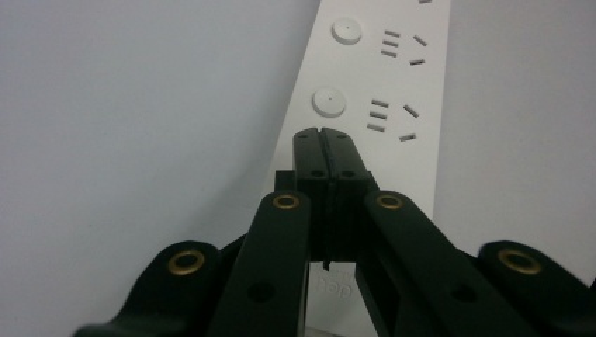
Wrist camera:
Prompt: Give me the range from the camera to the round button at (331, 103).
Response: approx. 14cm

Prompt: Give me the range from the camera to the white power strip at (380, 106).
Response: approx. 14cm

